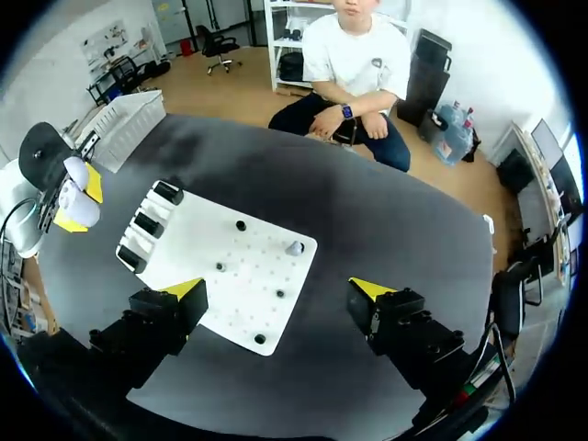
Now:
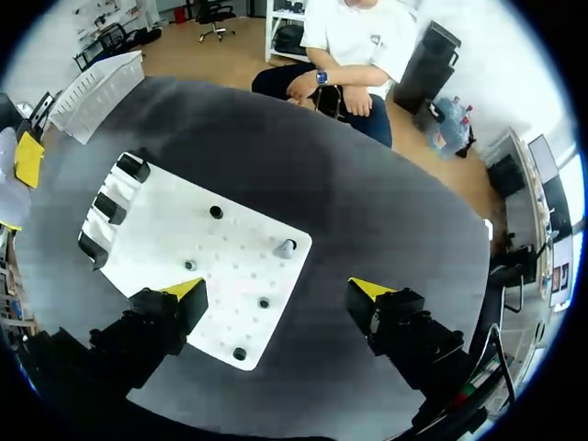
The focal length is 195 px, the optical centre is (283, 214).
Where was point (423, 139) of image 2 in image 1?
[429, 150]
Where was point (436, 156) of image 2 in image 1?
[444, 165]
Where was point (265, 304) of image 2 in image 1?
[282, 294]
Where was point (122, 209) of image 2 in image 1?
[161, 226]
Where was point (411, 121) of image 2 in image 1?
[416, 134]
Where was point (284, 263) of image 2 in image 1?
[295, 262]
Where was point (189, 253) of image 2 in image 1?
[220, 258]
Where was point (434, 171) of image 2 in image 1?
[443, 180]
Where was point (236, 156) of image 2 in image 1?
[254, 182]
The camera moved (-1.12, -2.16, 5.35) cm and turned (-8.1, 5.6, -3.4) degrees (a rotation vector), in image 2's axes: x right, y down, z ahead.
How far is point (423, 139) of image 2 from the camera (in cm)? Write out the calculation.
Same point in image 1: (429, 150)
Lens distortion: too large to triangulate
Depth ≈ 133.0 cm
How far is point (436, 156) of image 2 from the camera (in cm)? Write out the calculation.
Same point in image 1: (444, 165)
Lens distortion: too large to triangulate
Depth ≈ 128.3 cm
